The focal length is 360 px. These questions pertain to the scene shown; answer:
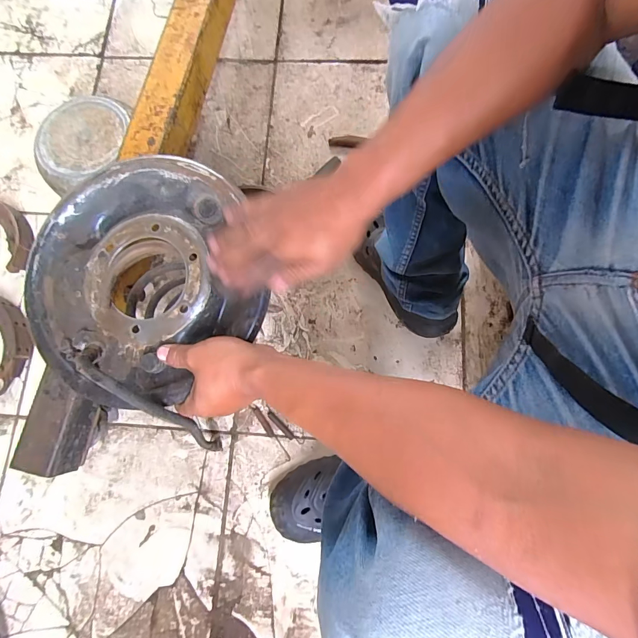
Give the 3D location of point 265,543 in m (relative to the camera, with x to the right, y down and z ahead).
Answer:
(-0.090, 0.375, 0.608)

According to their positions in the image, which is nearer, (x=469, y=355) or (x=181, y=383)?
(x=181, y=383)

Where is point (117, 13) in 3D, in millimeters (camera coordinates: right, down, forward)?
(-466, -706, 840)

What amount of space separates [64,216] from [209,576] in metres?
0.580

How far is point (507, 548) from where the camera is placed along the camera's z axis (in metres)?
0.167

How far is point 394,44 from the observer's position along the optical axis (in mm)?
369

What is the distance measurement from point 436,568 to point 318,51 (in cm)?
96.9

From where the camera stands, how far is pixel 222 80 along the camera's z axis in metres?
0.797

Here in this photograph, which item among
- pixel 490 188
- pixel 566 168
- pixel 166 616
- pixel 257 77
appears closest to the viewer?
pixel 566 168

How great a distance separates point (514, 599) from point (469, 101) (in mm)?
322

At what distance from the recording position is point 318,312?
68.9 cm

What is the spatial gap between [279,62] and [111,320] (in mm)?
733

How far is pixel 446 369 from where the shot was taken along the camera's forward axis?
655 millimetres

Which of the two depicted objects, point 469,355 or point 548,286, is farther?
point 469,355

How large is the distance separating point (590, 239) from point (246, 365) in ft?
0.997

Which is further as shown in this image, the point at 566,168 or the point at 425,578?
the point at 566,168

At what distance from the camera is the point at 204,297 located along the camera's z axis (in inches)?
15.21

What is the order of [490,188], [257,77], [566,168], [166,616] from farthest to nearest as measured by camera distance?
[257,77] > [166,616] > [490,188] > [566,168]

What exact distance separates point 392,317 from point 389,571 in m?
0.519

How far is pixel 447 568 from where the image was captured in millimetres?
187

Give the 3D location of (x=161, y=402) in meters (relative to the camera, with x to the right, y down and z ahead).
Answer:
(-0.159, 0.084, 0.367)

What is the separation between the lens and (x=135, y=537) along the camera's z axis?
61.0 centimetres

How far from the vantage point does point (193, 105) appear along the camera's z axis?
0.639 metres
